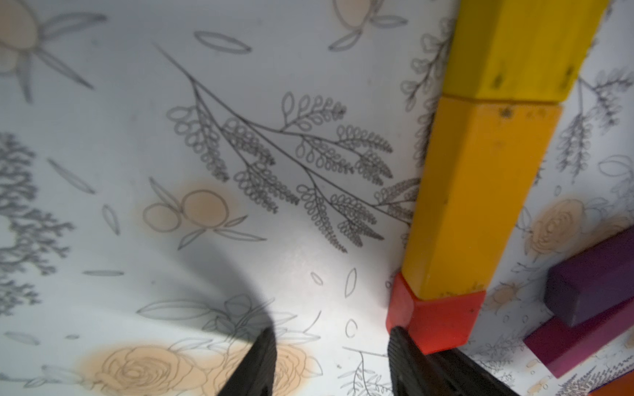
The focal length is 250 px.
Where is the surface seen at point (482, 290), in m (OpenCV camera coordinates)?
(0.060, 0.031, 0.086)

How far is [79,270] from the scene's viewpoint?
7.0 cm

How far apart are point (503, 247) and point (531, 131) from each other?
36 millimetres

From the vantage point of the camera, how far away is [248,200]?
0.230 ft

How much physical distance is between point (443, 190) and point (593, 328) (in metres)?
0.14

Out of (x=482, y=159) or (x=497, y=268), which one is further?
(x=497, y=268)

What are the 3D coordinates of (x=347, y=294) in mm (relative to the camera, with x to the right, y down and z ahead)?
(12, 35, 94)

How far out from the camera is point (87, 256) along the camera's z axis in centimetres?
6.8

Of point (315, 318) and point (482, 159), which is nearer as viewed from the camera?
point (482, 159)

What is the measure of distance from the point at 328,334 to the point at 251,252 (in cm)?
5.0

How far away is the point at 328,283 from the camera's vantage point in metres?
0.09

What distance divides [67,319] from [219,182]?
2.37 inches

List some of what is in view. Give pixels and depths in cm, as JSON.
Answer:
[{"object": "purple block", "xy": [613, 270], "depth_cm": 10.4}]

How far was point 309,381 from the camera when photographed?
0.372 ft

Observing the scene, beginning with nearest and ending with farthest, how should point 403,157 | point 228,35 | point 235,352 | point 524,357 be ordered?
point 228,35
point 403,157
point 235,352
point 524,357

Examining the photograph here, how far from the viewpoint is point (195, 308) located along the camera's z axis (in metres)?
0.08

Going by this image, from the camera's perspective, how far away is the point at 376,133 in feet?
0.23

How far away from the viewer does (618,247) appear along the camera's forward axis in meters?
0.11
